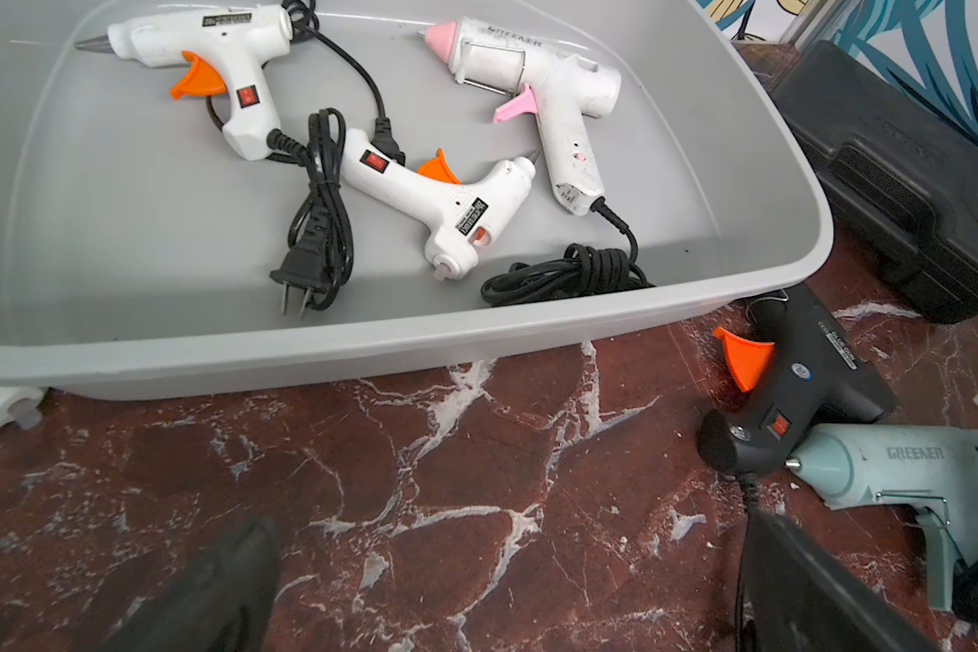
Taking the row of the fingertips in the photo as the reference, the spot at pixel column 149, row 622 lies below it.
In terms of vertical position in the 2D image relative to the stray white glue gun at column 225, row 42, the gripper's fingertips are further down.
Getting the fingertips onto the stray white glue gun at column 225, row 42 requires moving 0.172 m to the left, 0.061 m up and 0.259 m forward.
